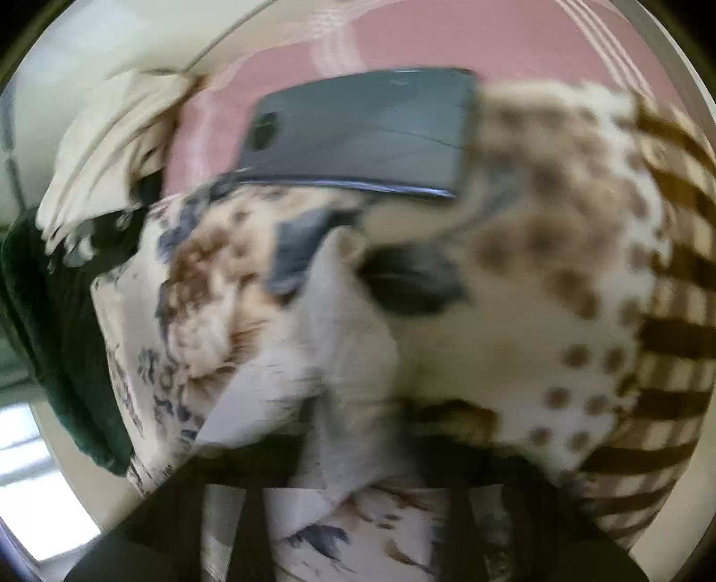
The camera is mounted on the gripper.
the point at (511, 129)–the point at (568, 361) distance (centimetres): 7
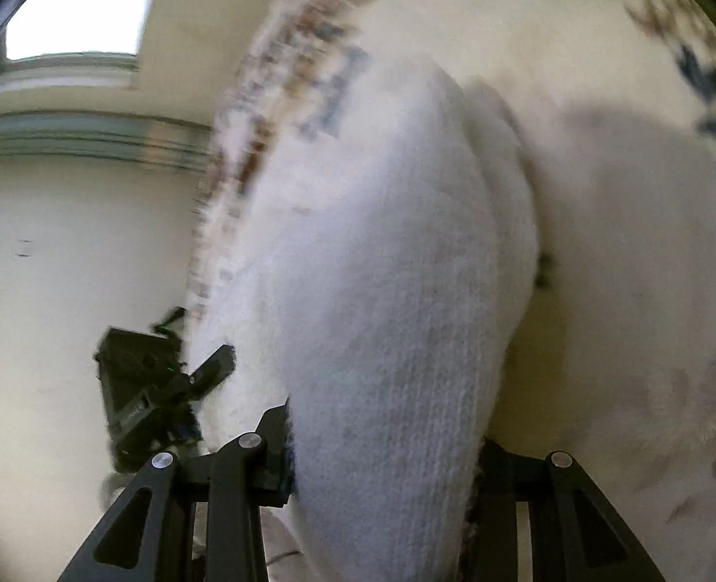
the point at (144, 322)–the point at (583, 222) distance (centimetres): 173
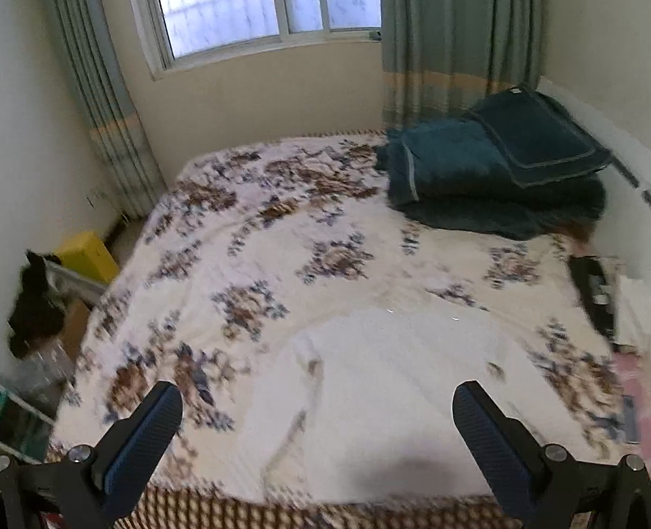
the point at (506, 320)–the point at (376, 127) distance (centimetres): 136
